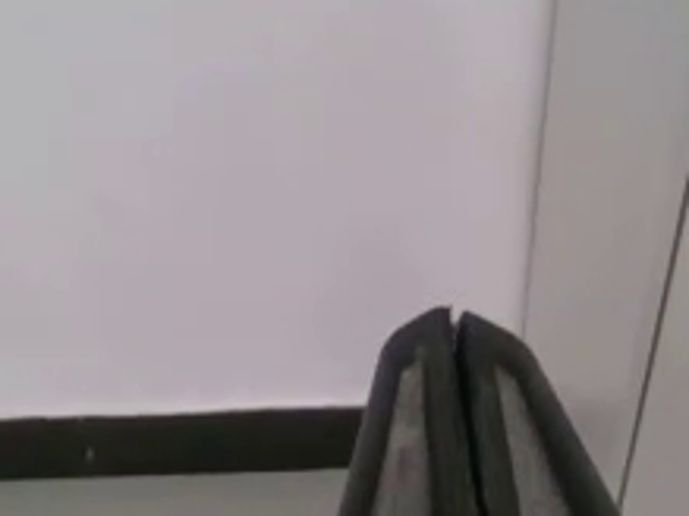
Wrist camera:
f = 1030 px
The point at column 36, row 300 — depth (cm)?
67.9 cm.
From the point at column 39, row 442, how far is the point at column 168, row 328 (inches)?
5.3 in.
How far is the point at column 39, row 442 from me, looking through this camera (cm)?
72.9 cm.
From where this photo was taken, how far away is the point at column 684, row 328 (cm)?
44.2 cm.
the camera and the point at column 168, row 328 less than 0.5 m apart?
No.
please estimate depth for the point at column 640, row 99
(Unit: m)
0.439 m.
